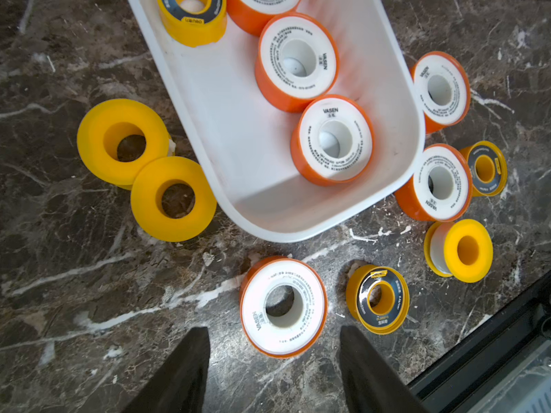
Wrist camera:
The camera sees the spot at 163,292 at a depth of 18.4 cm.
Out of the spot at 511,160 and the spot at 105,210, closest to the camera is the spot at 105,210.
From the look of it, the spot at 117,213 is 18.0 cm from the camera.
Along the camera's viewing axis, the spot at 51,285 is 16.7 cm out.
The estimated depth of the spot at 60,303 from the camera is 16.8 cm.
From the lens, the spot at 46,357 is about 16.4 cm away.
In the real scene, the spot at 51,285 and the spot at 105,210 are separated by 6.1 cm, point to point.
The Euclidean distance from the spot at 60,303 to the spot at 46,357 measures 3.5 cm.
